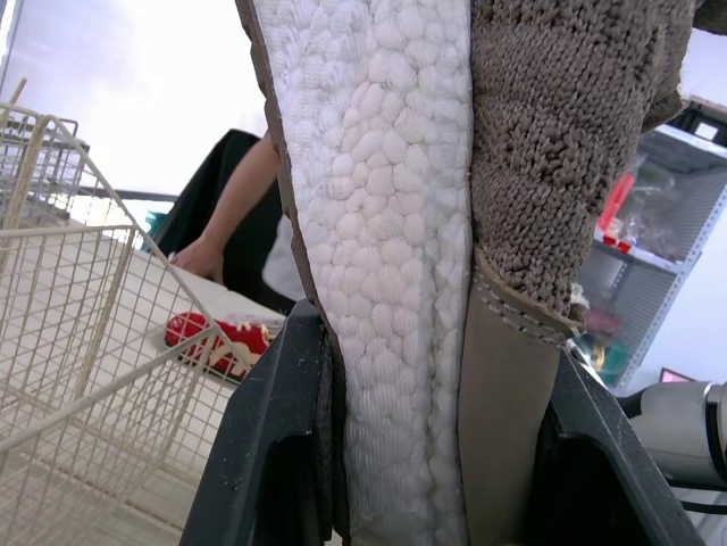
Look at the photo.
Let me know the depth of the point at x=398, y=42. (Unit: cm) 6.0 centimetres
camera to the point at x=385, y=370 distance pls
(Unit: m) 0.062 metres
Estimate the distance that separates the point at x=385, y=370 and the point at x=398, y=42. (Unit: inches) 1.8 inches
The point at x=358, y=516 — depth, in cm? 6.6 centimetres
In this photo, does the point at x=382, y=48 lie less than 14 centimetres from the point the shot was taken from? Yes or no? Yes
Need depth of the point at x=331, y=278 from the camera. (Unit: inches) 2.6 inches
